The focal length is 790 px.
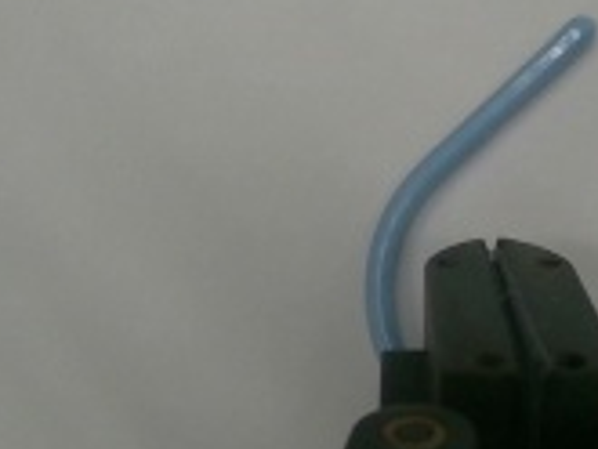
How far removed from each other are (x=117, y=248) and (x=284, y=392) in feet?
0.128

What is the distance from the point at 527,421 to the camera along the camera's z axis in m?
0.071

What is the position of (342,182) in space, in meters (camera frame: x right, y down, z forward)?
(0.007, -0.006, 0.124)

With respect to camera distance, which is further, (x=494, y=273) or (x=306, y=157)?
(x=306, y=157)

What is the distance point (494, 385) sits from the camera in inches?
2.83

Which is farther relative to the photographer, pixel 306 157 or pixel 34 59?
pixel 34 59

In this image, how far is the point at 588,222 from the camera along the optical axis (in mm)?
107

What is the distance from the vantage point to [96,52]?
148 mm

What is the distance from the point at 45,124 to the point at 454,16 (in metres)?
0.075

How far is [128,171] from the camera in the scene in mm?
140

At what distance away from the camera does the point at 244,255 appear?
5.05 inches

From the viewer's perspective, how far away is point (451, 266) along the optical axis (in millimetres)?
94

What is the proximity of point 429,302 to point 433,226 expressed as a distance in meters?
0.031

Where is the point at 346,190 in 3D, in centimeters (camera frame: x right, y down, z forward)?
(0.8, -0.5, 12.3)

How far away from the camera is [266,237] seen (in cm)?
12.7

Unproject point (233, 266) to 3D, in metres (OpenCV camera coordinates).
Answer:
(-0.010, 0.007, 0.129)

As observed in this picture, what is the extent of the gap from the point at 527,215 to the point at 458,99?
0.069 ft

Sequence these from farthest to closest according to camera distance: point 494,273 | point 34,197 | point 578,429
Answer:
point 34,197 → point 494,273 → point 578,429

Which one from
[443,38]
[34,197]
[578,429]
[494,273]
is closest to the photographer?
[578,429]

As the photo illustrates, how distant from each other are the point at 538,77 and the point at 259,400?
0.212 feet

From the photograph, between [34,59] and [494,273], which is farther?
[34,59]

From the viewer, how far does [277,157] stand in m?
0.129

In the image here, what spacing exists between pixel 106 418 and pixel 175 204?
0.037 metres
